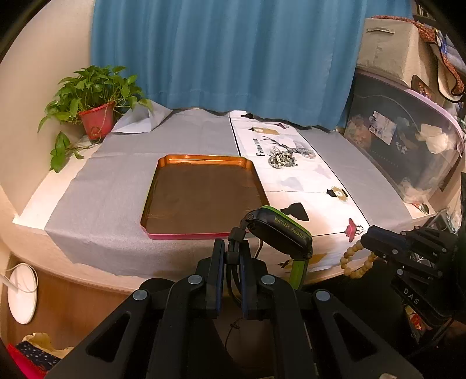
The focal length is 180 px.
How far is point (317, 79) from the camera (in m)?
0.61
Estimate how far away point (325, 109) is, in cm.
75.8
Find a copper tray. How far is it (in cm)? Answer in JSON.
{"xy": [227, 191], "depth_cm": 40.6}
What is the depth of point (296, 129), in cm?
79.6
